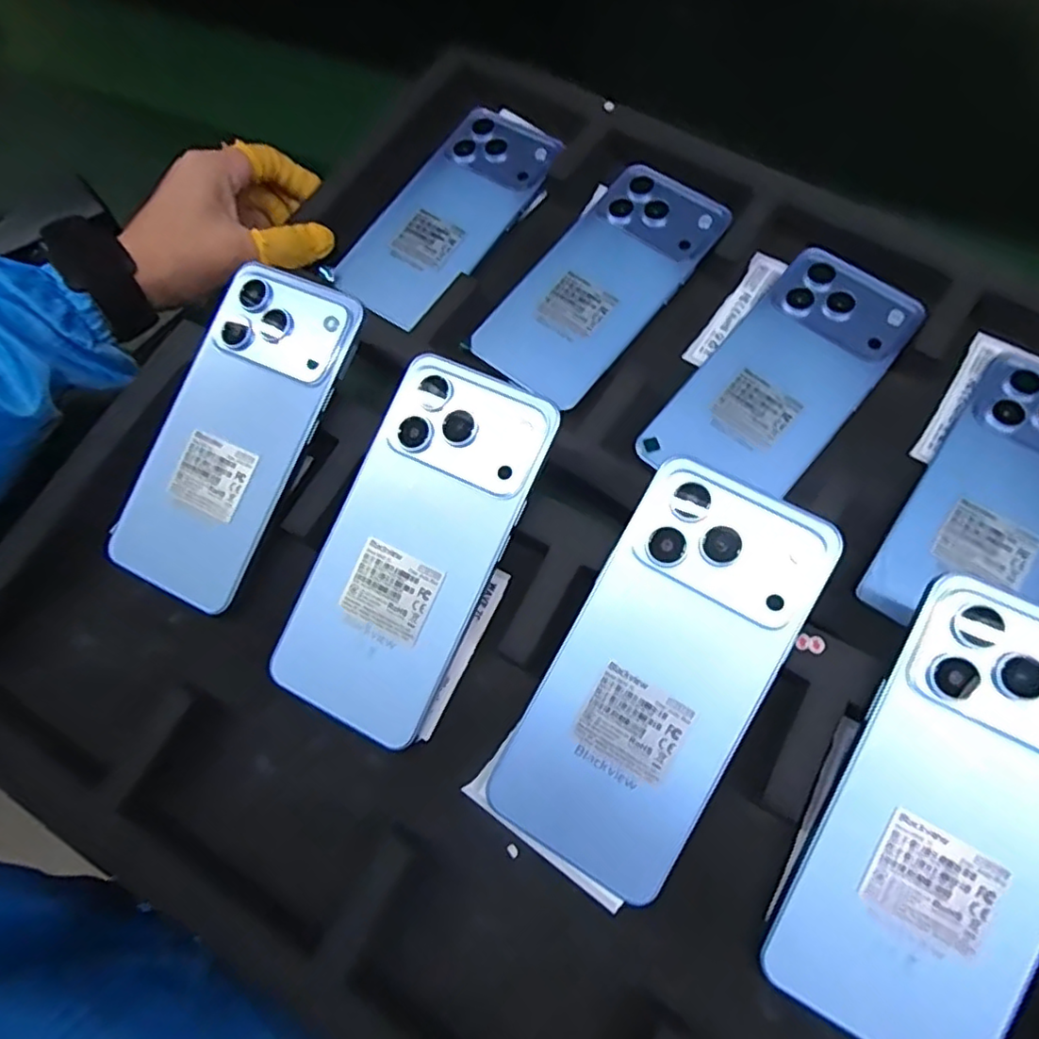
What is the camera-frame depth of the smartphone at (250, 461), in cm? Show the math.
Opposite edges: (310, 280), (162, 591)
True size parallel to the image plane ≈ 16.6 cm
Size in the image = √((310 − 162)² + (591 − 280)²) = 344 px
Focal length ≈ 620 px
Depth = focal length × true size / size in the image = 620 × 16.6 / 344 = 29.9 cm
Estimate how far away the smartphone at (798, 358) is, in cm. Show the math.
Opposite edges: (831, 255), (654, 469)
True size parallel to the image plane ≈ 14.6 cm
Size in the image = √((831 − 654)² + (469 − 255)²) = 278 px
Depth = focal length × true size / size in the image = 620 × 14.6 / 278 = 32.6 cm
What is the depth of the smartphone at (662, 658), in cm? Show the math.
Opposite edges: (756, 491), (552, 865)
True size parallel to the image plane ≈ 16.8 cm
Size in the image = √((756 − 552)² + (865 − 491)²) = 426 px
Depth = focal length × true size / size in the image = 620 × 16.8 / 426 = 24.5 cm
